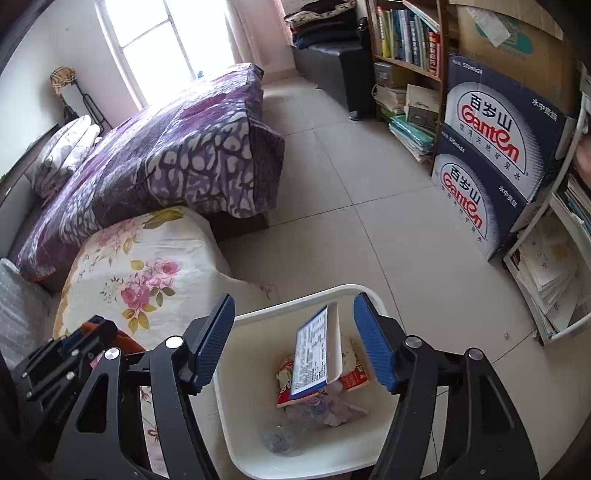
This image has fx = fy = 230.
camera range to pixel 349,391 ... 380 mm
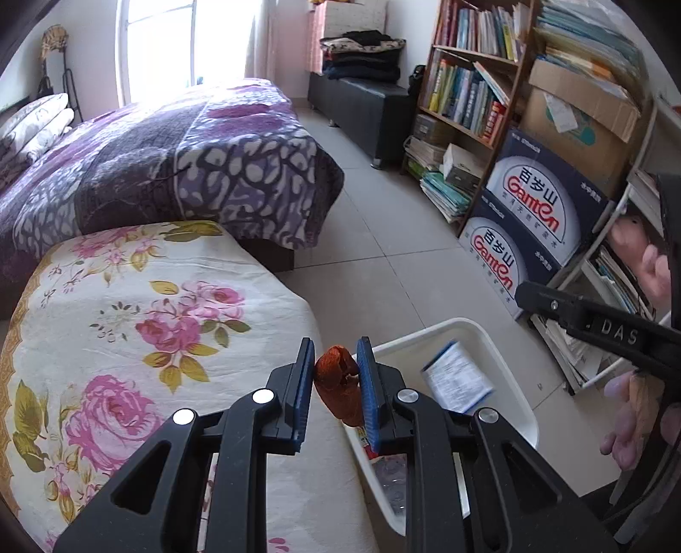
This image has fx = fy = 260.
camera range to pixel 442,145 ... 978 mm
